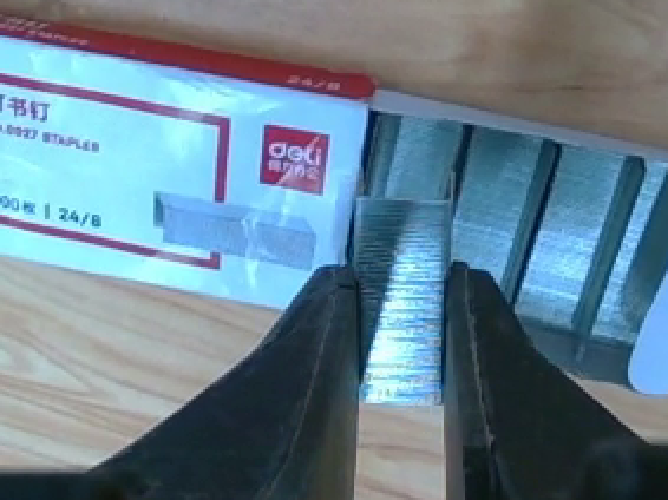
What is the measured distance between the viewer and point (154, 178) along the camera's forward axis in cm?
15.9

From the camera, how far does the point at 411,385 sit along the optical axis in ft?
0.518

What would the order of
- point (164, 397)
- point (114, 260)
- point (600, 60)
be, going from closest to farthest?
point (600, 60), point (114, 260), point (164, 397)

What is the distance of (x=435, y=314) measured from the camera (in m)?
0.153

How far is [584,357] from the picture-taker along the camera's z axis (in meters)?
0.163

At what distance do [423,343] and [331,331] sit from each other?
4.0 centimetres

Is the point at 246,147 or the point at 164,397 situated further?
the point at 164,397

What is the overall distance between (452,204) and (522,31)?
0.028 m

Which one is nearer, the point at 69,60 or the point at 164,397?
the point at 69,60

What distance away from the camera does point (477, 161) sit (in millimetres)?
152

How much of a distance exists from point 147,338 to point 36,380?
2.7cm

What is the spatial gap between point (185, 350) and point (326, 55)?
0.211ft

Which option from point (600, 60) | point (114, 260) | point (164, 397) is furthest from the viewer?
point (164, 397)

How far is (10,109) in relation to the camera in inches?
6.26

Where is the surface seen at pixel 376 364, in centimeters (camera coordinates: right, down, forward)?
(0.7, 1.7, 15.6)

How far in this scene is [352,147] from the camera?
0.150 m

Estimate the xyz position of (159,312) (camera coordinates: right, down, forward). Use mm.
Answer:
(-31, 11, 186)

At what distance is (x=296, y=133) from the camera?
0.495ft

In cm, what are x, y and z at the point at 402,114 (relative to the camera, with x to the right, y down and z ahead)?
(1.0, -2.0, 14.9)

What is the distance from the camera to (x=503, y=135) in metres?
0.150

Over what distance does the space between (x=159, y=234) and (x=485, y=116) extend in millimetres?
55

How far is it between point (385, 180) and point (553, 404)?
6.8cm
